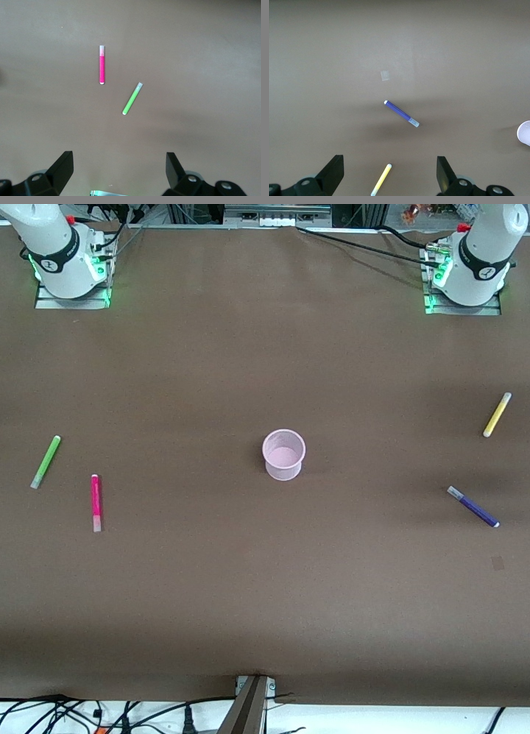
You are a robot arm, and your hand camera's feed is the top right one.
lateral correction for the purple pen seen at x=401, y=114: right
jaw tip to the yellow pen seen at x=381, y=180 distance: 434 mm
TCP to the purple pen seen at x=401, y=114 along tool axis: 346 mm
